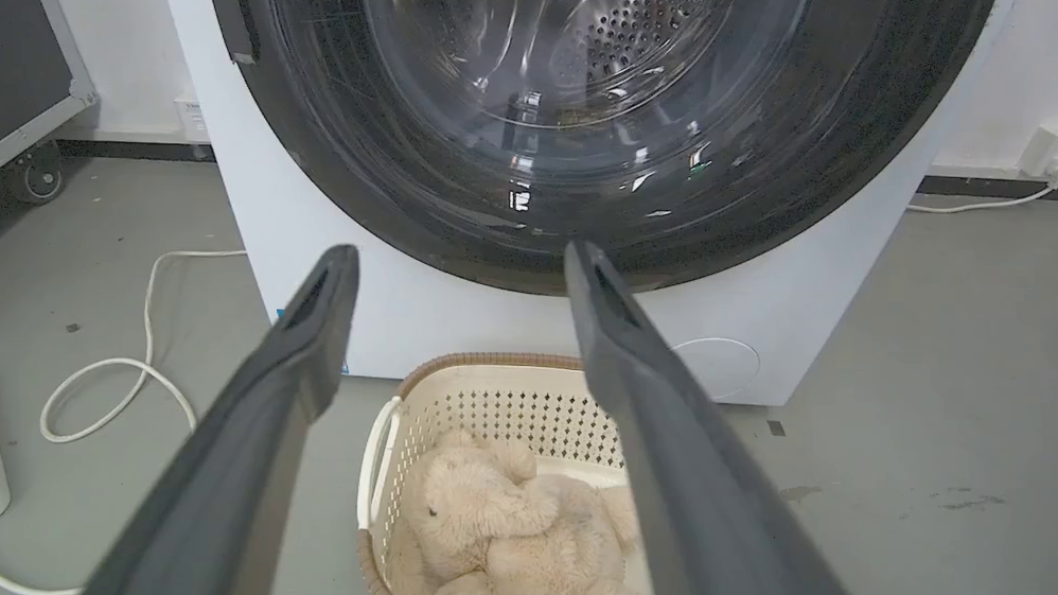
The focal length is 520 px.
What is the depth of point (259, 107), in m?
0.40
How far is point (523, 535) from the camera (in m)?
0.42
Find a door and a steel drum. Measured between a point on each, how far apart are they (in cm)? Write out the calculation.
Door: at (915, 72), depth ~ 31.7 cm
Steel drum: at (638, 30), depth ~ 40.2 cm
Difference across the image ~ 16.2 cm
Depth difference = 40.2 - 31.7 = 8.5 cm
Total distance = sqrt(difference across the image**2 + depth difference**2) = sqrt(16.2**2 + 8.5**2) = 18.3 cm
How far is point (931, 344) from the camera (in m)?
0.72
